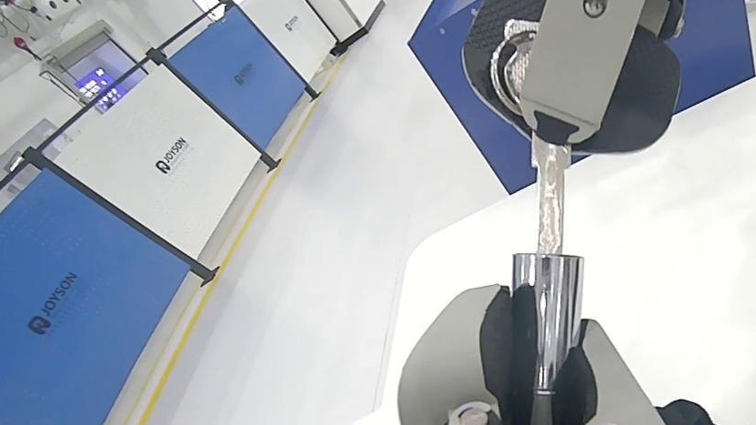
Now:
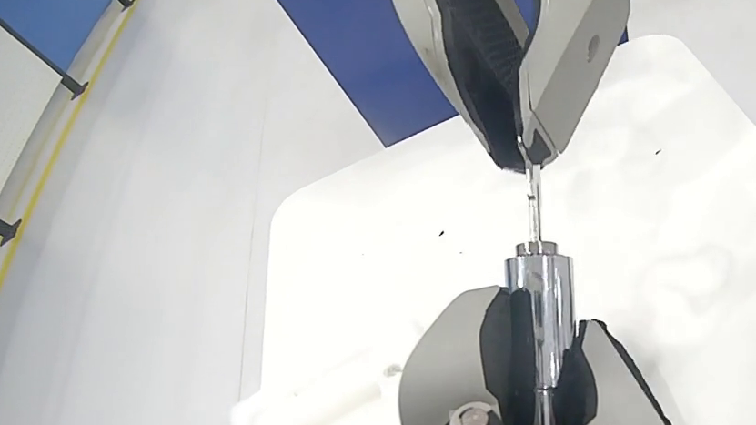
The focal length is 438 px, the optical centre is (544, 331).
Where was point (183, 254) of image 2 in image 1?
[340, 298]
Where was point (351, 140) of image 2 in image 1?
[483, 192]
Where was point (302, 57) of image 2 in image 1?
[449, 132]
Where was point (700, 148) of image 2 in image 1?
out of view
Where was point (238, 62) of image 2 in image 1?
[398, 139]
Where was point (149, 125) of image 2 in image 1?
[325, 192]
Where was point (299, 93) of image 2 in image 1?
[445, 161]
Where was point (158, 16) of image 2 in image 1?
[338, 105]
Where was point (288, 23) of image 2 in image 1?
[440, 104]
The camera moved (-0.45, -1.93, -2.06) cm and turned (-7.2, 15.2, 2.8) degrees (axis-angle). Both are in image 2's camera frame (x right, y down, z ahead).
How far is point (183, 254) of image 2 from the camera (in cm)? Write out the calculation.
Same point in image 1: (340, 298)
Lens distortion: too large to triangulate
Depth ≈ 164.7 cm
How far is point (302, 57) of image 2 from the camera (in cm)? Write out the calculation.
Same point in image 1: (449, 132)
Lens distortion: too large to triangulate
Depth ≈ 207.4 cm
